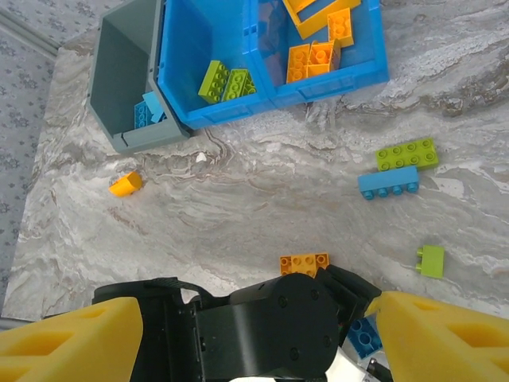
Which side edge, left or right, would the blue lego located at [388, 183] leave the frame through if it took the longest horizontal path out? Left.
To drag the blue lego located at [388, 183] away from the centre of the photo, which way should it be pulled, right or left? Right.
